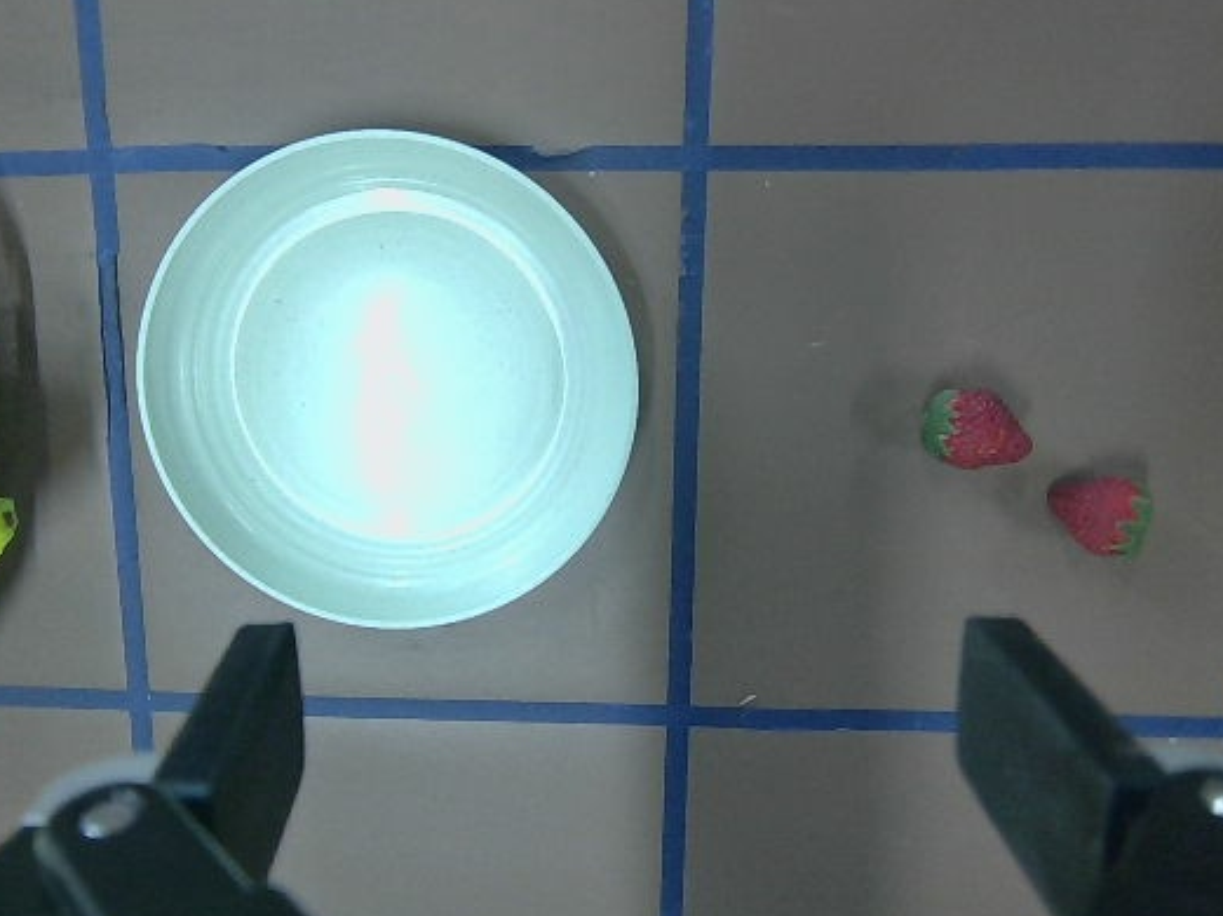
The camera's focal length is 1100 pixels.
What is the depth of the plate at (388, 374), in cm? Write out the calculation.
Real size ≈ 19.5 cm
Edges: (137, 379), (637, 379)
Size in pixels = 637 - 137 = 500 px
Depth = focal length × real size / size in pixels = 1100 × 19.5 / 500 = 42.9 cm
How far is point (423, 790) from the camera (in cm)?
48.4
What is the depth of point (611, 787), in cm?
47.8
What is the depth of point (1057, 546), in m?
0.45
